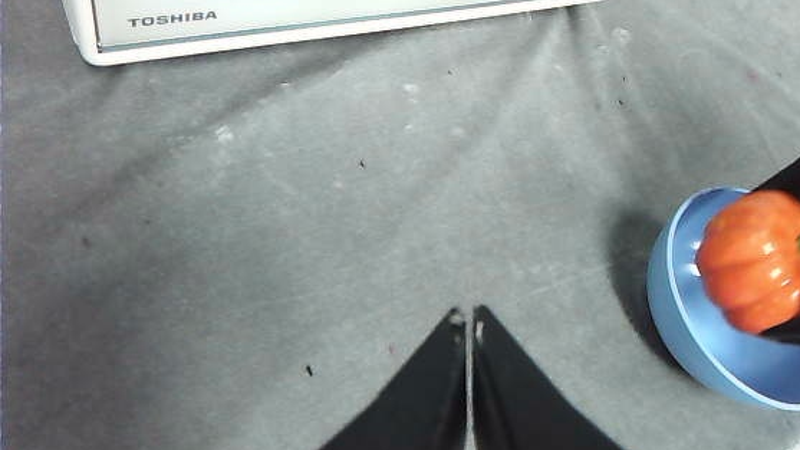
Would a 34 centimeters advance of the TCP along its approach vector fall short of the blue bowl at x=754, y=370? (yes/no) No
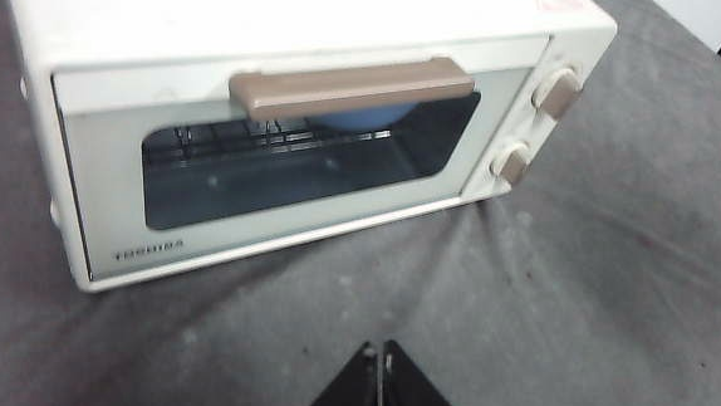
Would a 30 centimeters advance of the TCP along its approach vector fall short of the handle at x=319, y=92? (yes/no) No
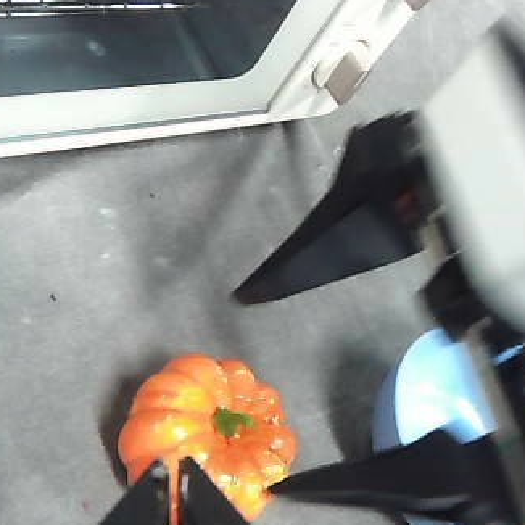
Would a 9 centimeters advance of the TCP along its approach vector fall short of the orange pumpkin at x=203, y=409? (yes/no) Yes
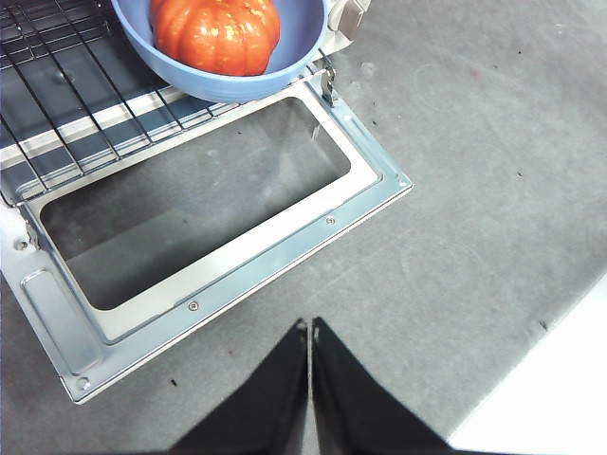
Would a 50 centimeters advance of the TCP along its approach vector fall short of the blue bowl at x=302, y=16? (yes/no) No
